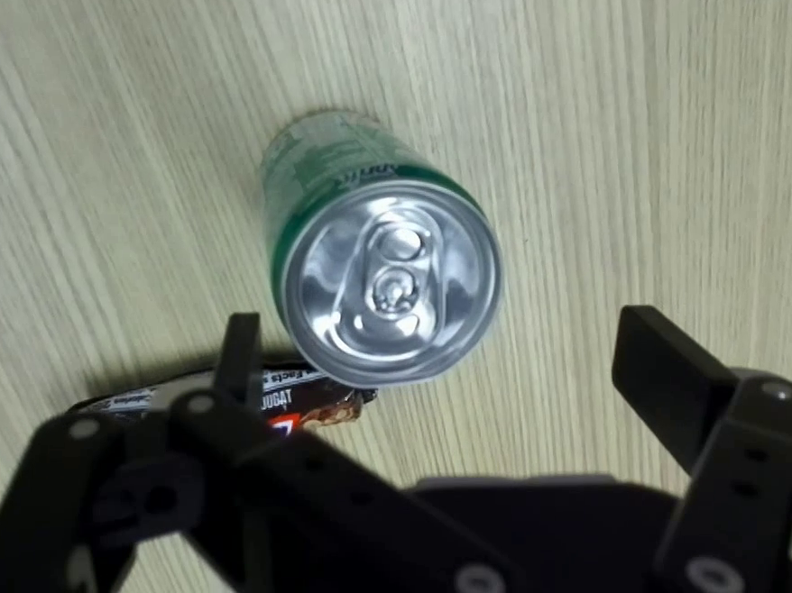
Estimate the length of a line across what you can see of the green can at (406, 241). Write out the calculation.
Physical span ≈ 5.2 cm
Endpoints: (270, 261), (491, 229)
Span in pixels = √((491 - 270)² + (261 - 229)²) = 223 px
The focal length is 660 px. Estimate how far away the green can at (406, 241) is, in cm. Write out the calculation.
Distance = focal length × physical span / span in pixels = 660 × 5.2 / 223 = 15.4 cm
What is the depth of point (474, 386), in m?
0.300
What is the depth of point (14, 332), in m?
0.262
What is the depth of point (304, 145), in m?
0.194
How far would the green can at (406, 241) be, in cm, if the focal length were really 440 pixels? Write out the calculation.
Distance = focal length × physical span / span in pixels = 440 × 5.2 / 223 = 10.3 cm
